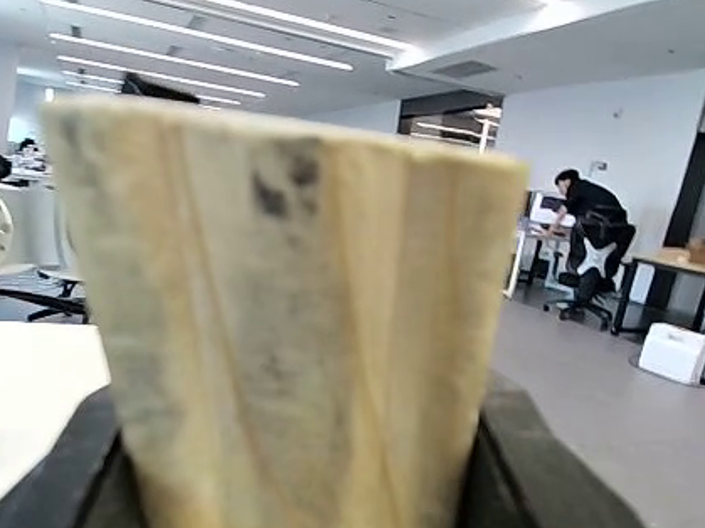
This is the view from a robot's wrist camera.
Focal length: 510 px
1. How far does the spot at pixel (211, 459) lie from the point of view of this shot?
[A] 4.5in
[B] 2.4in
B
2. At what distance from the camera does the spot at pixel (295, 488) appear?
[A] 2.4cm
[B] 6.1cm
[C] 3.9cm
B
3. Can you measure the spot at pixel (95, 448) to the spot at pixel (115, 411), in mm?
7mm
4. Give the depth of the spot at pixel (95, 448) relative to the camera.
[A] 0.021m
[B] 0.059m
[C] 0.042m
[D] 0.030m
B
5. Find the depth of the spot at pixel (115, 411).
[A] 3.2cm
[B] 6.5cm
B
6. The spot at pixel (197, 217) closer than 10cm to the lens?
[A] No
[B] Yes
B
